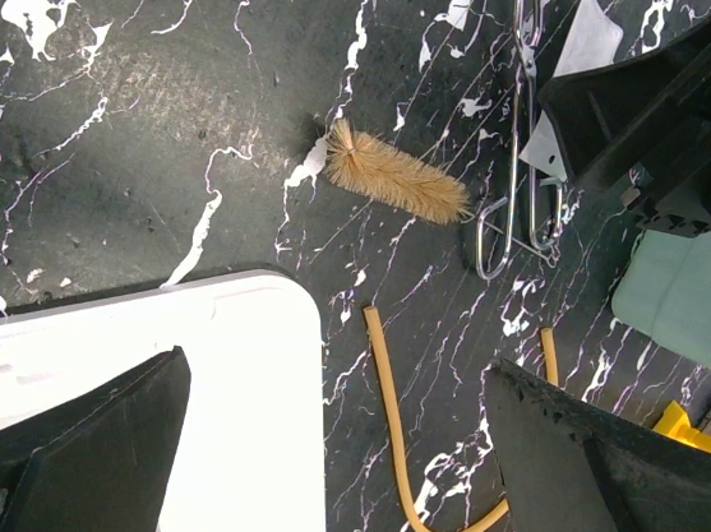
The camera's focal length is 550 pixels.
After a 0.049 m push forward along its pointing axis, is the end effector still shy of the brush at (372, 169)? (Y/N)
Y
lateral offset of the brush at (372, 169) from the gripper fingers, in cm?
About 1.6 cm right.
